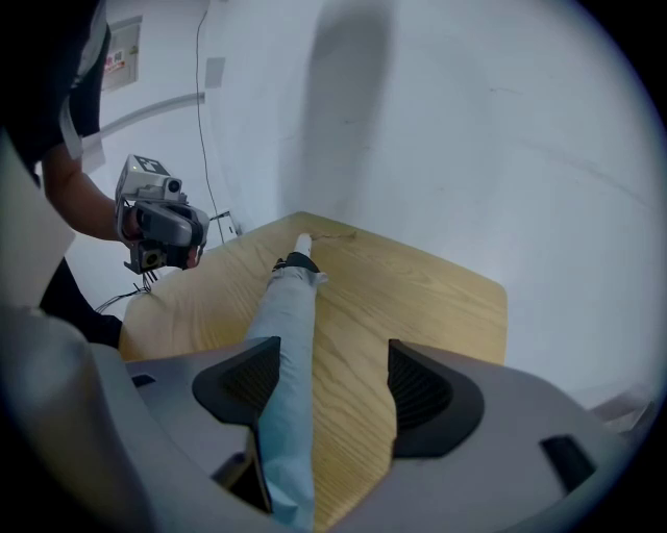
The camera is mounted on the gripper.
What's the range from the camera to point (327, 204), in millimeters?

442

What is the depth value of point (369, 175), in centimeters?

30.8

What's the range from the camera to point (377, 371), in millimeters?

144

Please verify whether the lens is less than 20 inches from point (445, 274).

yes

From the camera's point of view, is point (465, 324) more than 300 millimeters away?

no

